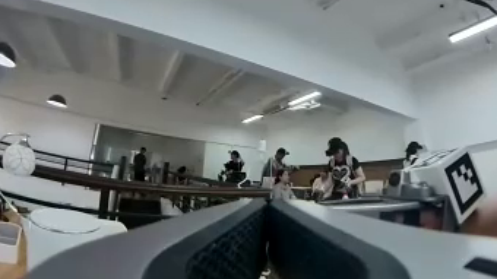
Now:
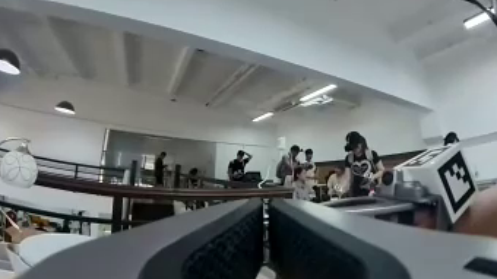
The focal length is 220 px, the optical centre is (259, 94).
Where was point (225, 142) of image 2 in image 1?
[214, 142]
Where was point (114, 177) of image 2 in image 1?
[103, 171]
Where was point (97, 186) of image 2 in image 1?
[88, 179]
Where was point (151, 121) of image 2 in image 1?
[141, 119]
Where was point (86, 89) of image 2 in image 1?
[79, 84]
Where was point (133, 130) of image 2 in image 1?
[124, 126]
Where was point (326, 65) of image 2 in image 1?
[312, 73]
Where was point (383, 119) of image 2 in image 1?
[369, 125]
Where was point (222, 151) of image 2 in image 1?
[211, 150]
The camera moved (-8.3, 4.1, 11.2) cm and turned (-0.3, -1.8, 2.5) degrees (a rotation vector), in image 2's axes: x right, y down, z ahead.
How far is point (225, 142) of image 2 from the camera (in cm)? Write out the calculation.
Same point in image 1: (214, 142)
Lens distortion: small
With the camera's turn undone = (214, 142) rotated by (0.3, 1.8, -2.5) degrees = (223, 142)
Shift in x = 223 − 225 = -2 px, too small to triangulate
Depth by eye ≈ 596.4 cm
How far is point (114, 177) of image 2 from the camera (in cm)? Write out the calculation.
Same point in image 1: (103, 171)
Lens distortion: too large to triangulate
Depth by eye ≈ 523.7 cm
